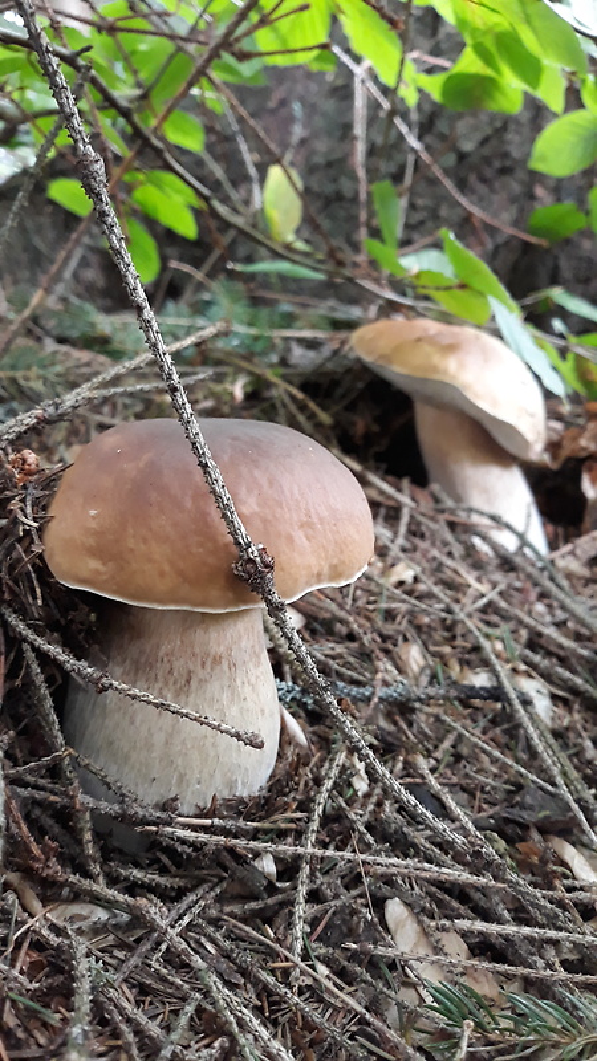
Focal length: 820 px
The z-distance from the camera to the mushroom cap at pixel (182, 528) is 23.2 centimetres.
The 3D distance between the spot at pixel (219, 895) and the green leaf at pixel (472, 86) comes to 34.4 centimetres.
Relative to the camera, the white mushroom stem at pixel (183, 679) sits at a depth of 27.1 centimetres.
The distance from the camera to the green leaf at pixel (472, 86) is 36.2 centimetres.
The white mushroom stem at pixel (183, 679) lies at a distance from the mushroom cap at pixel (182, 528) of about 6.4 centimetres.
